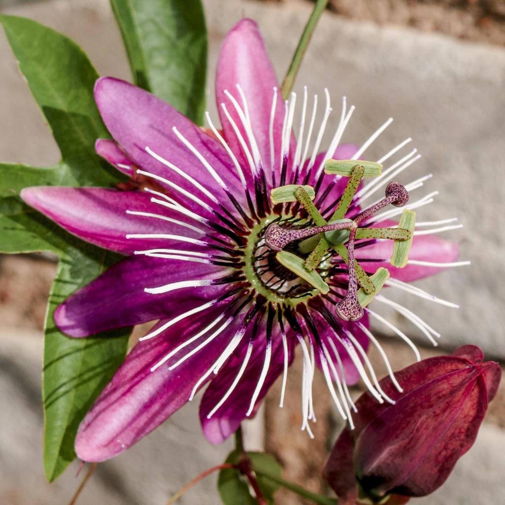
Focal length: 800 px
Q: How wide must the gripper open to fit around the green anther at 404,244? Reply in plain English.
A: Side to side, the width of the green anther at 404,244 is about 0.3 centimeters.
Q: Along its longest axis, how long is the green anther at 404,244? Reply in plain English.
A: The physical length of the green anther at 404,244 comes to roughly 1.1 centimeters.
